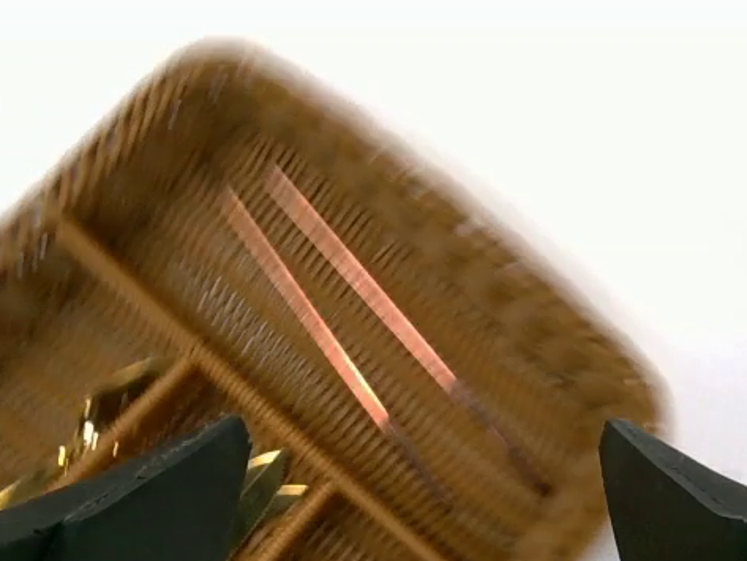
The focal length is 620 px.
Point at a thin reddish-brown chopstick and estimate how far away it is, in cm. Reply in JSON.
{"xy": [281, 187], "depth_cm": 33.6}
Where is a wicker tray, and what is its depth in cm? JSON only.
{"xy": [131, 253], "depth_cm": 32.8}
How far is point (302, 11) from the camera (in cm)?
36.5
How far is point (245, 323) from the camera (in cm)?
32.7
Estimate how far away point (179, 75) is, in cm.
29.1
